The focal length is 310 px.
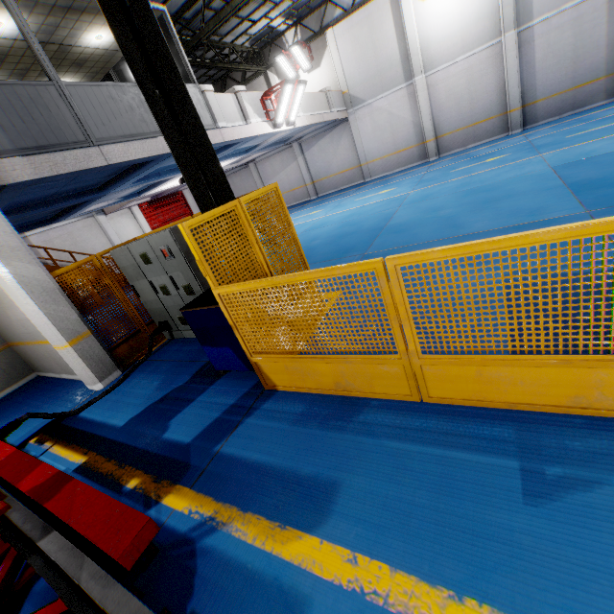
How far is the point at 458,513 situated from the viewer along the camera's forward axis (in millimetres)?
2043

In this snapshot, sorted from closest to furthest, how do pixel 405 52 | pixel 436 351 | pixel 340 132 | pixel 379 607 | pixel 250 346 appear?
pixel 379 607 < pixel 436 351 < pixel 250 346 < pixel 405 52 < pixel 340 132

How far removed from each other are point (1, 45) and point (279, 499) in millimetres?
11284

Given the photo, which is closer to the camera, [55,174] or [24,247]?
[24,247]

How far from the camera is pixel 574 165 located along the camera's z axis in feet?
24.8

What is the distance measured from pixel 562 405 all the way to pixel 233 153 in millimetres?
15806

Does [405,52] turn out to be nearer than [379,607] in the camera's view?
No

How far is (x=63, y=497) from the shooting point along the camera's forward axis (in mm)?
2645

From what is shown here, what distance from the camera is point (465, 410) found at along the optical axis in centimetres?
270

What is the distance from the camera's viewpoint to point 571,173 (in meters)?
7.14

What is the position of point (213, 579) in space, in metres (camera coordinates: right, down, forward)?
(-0.68, 1.98, 2.22)

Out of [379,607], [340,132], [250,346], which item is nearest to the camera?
[379,607]

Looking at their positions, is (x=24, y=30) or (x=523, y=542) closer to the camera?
(x=523, y=542)

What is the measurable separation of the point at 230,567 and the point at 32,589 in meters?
1.97

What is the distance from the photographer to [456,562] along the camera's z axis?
6.00 feet

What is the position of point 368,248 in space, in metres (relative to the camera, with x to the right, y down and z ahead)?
(1.53, -1.43, 7.59)

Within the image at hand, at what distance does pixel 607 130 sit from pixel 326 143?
1409 cm

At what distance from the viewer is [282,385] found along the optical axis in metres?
3.86

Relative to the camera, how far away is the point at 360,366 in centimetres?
309

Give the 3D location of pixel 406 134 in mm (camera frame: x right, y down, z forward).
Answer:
(5650, -9799, 17469)

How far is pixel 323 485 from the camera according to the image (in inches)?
101

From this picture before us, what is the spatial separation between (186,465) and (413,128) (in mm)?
19516

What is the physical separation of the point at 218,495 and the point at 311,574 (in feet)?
3.84
